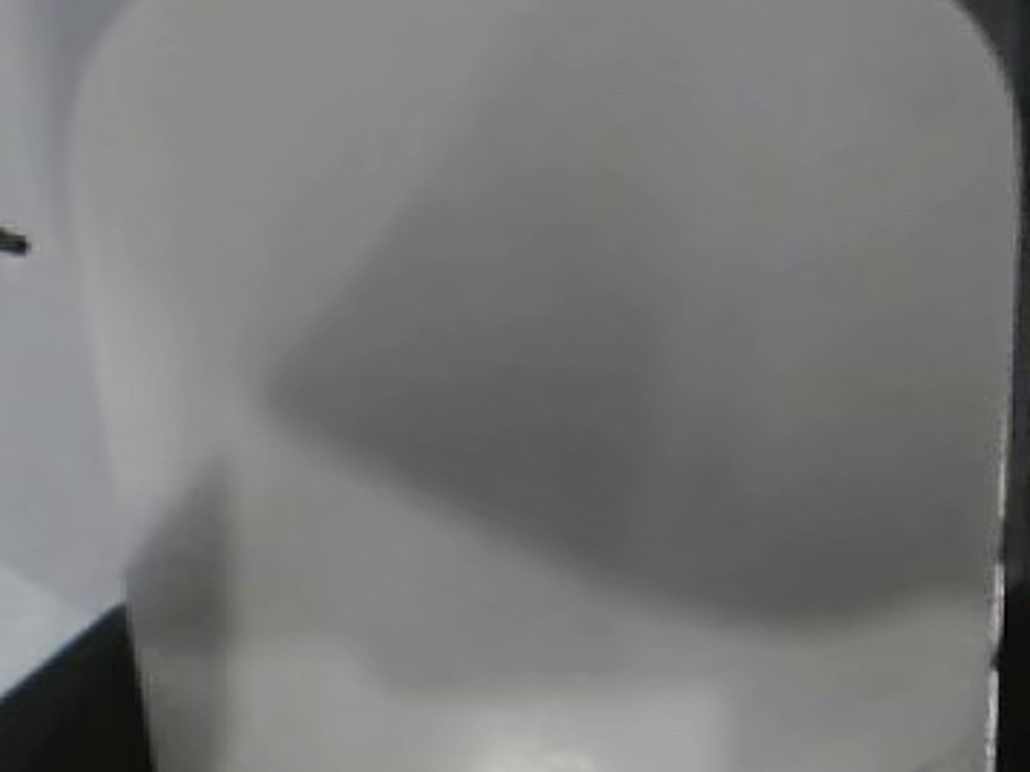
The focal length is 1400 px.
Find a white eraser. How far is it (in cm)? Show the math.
Position in the image: (537, 472)
Edges: (124, 528), (997, 528)
Size in pixels = 997 - 124 = 873 px
True size: about 6.1 cm
Distance from the camera = focal length * true size / size in pixels = 1400 * 6.1 / 873 = 9.8 cm
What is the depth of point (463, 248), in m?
0.09
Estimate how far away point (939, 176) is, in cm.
9.0
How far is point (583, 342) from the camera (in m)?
0.09
